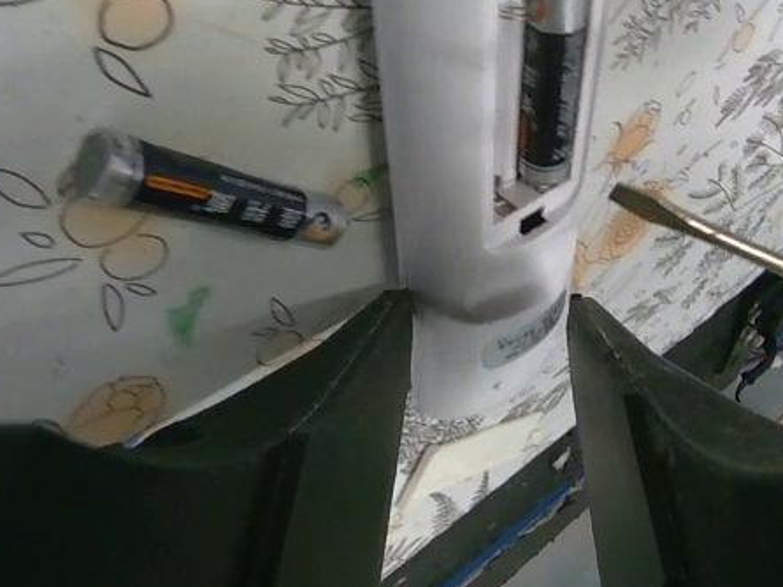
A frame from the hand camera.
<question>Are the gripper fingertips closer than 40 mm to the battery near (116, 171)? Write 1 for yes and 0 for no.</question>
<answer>0</answer>
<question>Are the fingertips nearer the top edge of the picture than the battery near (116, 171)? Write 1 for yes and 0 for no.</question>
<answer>0</answer>
